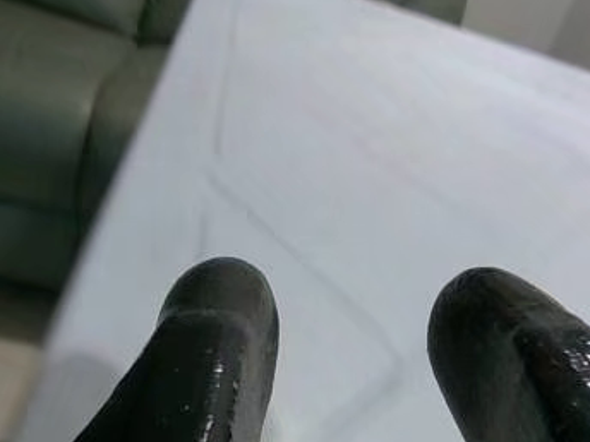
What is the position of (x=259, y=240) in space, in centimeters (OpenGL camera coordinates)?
(-1.2, -0.7, -24.4)

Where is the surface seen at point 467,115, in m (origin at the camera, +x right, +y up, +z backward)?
(0.122, 0.074, -0.489)

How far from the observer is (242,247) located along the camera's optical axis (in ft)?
0.777

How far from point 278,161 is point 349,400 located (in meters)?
0.148

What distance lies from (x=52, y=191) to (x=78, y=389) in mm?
908

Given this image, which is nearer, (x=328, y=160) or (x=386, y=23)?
(x=328, y=160)

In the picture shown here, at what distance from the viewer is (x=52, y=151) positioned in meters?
0.979

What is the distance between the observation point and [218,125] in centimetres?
32.5

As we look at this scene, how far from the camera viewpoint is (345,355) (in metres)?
0.201

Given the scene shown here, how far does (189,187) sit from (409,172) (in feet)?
0.439

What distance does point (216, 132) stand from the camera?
0.318 m

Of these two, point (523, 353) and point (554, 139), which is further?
point (554, 139)

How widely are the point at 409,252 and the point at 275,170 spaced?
70 mm

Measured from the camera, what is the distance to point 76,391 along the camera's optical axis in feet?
0.516

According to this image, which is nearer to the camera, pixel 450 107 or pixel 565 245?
pixel 565 245

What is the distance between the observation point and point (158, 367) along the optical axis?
7.0cm

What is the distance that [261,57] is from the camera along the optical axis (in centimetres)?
45.0

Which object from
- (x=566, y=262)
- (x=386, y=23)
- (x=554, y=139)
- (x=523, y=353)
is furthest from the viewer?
(x=386, y=23)

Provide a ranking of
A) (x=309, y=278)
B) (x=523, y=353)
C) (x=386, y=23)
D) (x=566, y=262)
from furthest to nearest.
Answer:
(x=386, y=23), (x=566, y=262), (x=309, y=278), (x=523, y=353)

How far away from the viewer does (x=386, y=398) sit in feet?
0.624

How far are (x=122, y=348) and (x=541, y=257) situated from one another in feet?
0.676

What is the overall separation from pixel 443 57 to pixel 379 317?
1.525 feet

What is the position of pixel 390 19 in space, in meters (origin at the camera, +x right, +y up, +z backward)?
(0.096, 0.200, -0.698)
